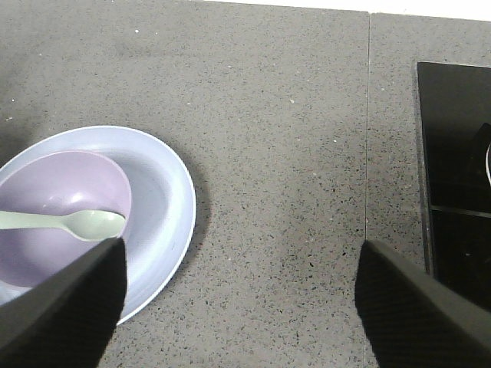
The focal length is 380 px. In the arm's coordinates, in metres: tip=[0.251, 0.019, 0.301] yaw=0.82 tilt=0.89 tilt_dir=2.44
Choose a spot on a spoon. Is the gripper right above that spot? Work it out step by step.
Spoon: at (90, 225)
Going straight down, the gripper lands at: (258, 344)
Offset right in the image ≈ -0.160 m
Offset up in the image ≈ 0.101 m
Image right, in the arm's axes = (cos(yaw), sin(yaw)) = (cos(0.82), sin(0.82)) = (0.682, 0.731)
Image up, in the arm's axes = (-sin(yaw), cos(yaw)) = (-0.731, 0.682)
Move = offset right × image right + offset up × image up = -0.160 × (0.682, 0.731) + 0.101 × (-0.731, 0.682) = (-0.183, -0.048) m
New position = tip + move = (0.251, 0.019) + (-0.183, -0.048) = (0.068, -0.029) m
Distance to move = √((-0.183)² + (-0.048)²) = 0.189 m
Lined up (within 0.02 m)? 0.189 ≥ 0.02, so no
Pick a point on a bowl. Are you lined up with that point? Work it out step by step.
Bowl: at (65, 182)
Going straight down, the gripper lands at: (258, 344)
Offset right in the image ≈ -0.201 m
Offset up in the image ≈ 0.153 m
Image right, in the arm's axes = (cos(yaw), sin(yaw)) = (cos(0.82), sin(0.82)) = (0.682, 0.731)
Image up, in the arm's axes = (-sin(yaw), cos(yaw)) = (-0.731, 0.682)
Move = offset right × image right + offset up × image up = -0.201 × (0.682, 0.731) + 0.153 × (-0.731, 0.682) = (-0.249, -0.043) m
New position = tip + move = (0.251, 0.019) + (-0.249, -0.043) = (0.002, -0.024) m
Distance to move = √((-0.249)² + (-0.043)²) = 0.253 m
Lined up (within 0.02 m)? 0.253 ≥ 0.02, so no
